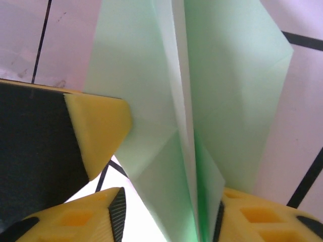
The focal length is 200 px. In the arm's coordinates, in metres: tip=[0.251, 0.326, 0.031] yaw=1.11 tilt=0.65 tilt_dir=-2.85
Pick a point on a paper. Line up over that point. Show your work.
Paper: pixel (237, 75)
Where the gripper would land: (181, 185)
Offset right in the picture ≈ 0.031 m
Offset up in the picture ≈ 0.056 m
Picture right, in the arm's axes = (cos(yaw), sin(yaw)) = (cos(1.11), sin(1.11)) = (0.445, 0.896)
Picture up, in the arm's axes = (-sin(yaw), cos(yaw)) = (-0.896, 0.445)
Move = offset right × picture right + offset up × picture up = 0.031 × (0.445, 0.896) + 0.056 × (-0.896, 0.445) = (-0.036, 0.053) m
Target = tip + move = (0.251, 0.326) + (-0.036, 0.053) = (0.215, 0.379) m
Distance to move = √((-0.036)² + 0.053²) = 0.064 m
Already lined up (within 0.02 m)? 0.064 ≥ 0.02, so no
